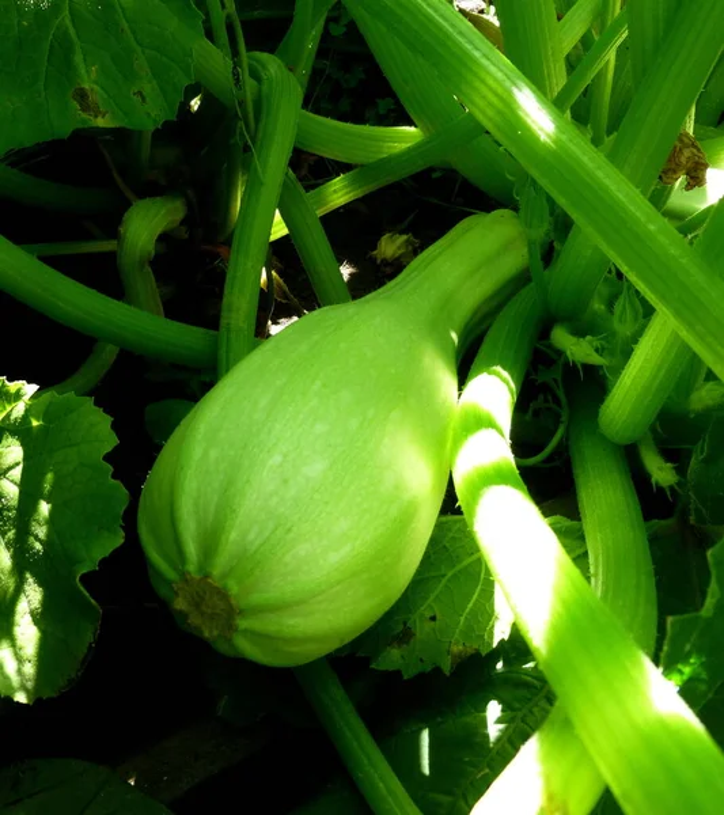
For this image, determine the depth of the dried flower remnant at pixel [685, 163]. Use centimeters.
Answer:
Around 57.4 cm
Compared with the spot at pixel [367, 595], is the sunlit green stem at pixel [257, 209] closer to the camera? True or false?
Answer:
False
How far off is the young squash fruit at pixel [322, 459] from whoever took this picture? Use centimeters.
Answer:
Around 52.8 cm
Estimate how far from the lens the spot at pixel [253, 417] is. Use centimeters.
Answer:
Around 53.5 cm
closest to cam between the spot at pixel [675, 629] and the squash stem at pixel [353, 740]?
Answer:
The spot at pixel [675, 629]
